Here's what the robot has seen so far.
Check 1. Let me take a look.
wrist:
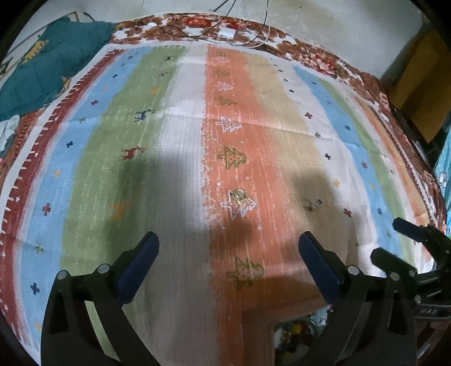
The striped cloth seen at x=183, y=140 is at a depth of 239 millimetres.
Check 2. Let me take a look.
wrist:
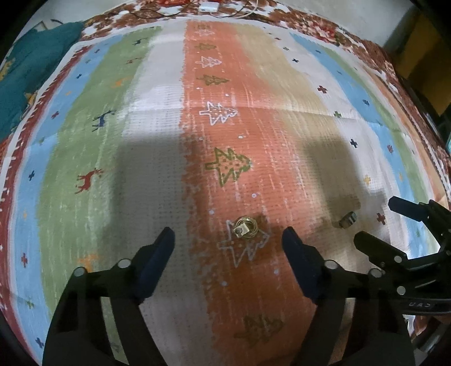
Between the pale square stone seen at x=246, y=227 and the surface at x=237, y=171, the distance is 51 millimetres.
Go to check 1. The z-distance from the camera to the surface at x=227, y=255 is 177 millimetres.
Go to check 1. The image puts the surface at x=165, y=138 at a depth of 233 millimetres.
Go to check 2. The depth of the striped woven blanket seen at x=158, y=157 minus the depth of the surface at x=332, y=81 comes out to -120 millimetres.
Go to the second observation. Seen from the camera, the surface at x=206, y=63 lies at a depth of 226 millimetres.
